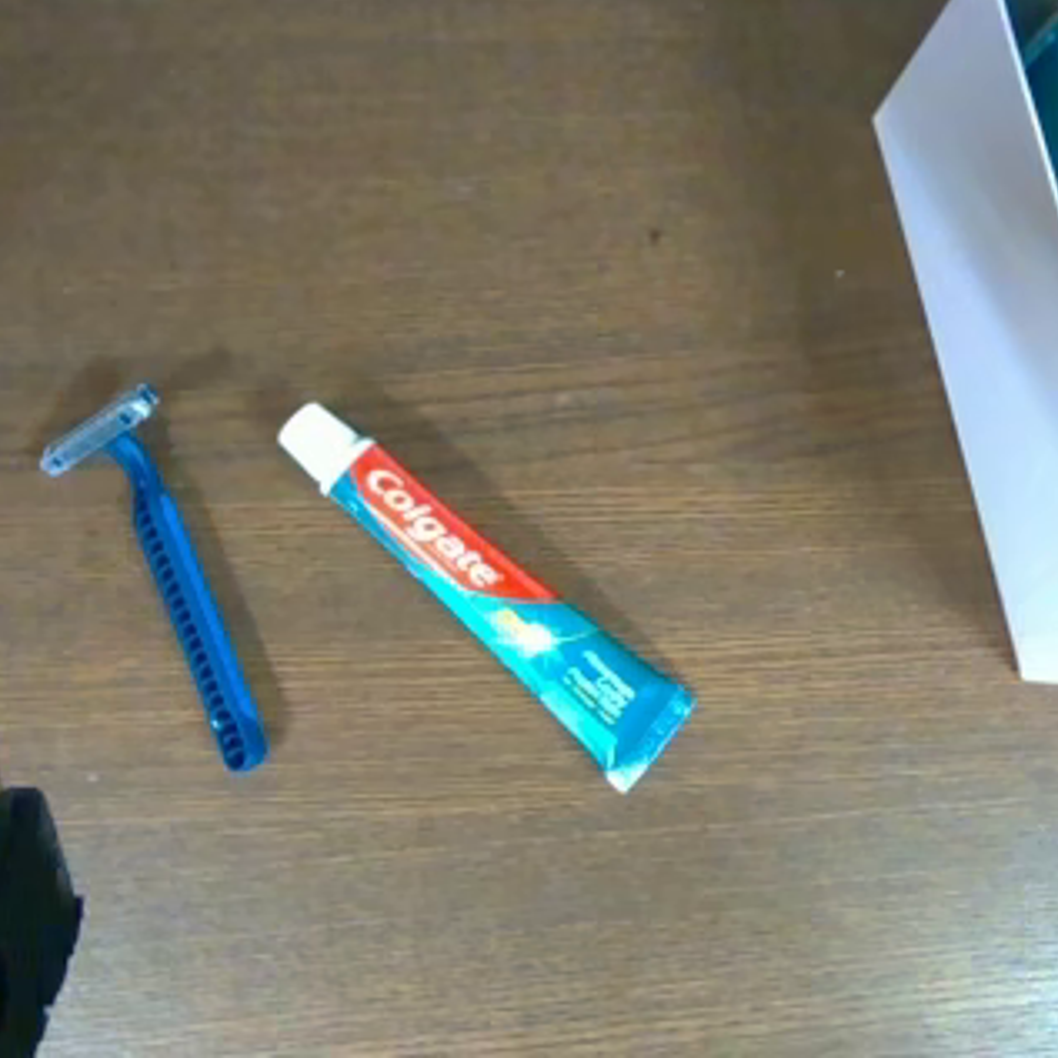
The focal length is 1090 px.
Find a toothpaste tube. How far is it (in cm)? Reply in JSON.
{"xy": [609, 695], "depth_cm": 31.5}
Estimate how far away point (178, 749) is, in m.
0.316
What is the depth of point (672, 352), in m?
0.344
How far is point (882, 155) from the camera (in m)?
0.360
